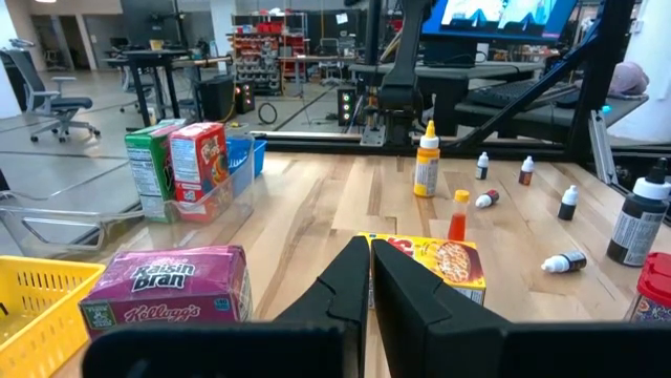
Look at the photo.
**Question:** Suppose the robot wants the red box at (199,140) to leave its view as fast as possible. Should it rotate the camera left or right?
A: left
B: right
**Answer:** B

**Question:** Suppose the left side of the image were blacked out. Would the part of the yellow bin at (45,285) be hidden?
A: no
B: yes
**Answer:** B

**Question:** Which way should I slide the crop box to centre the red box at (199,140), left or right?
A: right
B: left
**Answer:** B

